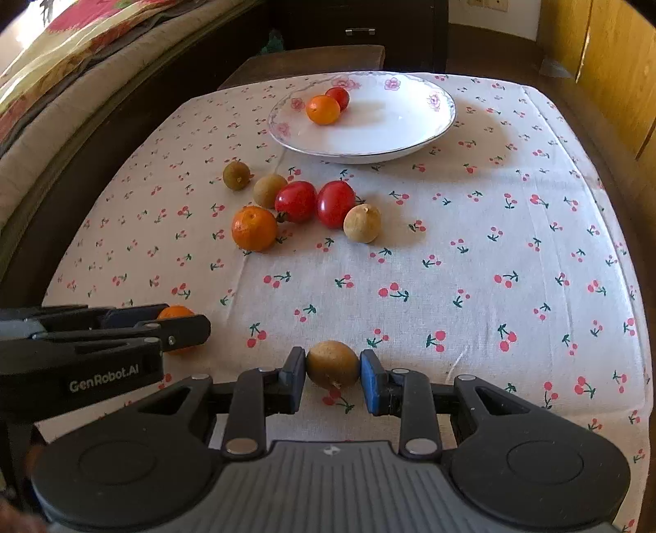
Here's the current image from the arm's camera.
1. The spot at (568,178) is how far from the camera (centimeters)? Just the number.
21.2
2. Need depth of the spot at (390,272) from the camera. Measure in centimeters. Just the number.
20.1
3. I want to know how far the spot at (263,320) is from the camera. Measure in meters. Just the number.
0.197
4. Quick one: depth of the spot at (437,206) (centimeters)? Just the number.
22.1
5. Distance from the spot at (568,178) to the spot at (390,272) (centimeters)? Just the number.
20.8
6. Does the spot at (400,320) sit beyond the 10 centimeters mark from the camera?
yes
